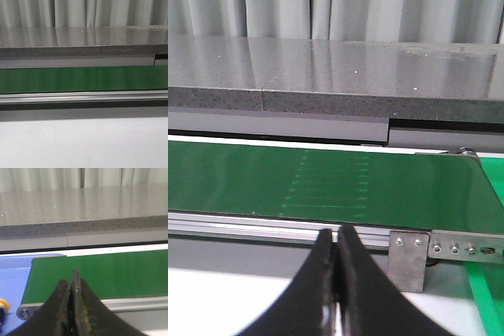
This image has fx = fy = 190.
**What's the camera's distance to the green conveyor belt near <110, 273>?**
14.8 in.

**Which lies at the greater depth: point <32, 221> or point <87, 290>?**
Point <32, 221> sits farther back.

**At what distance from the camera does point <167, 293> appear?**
I'd say 12.7 in.

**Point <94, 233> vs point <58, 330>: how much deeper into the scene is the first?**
21.5 in farther.

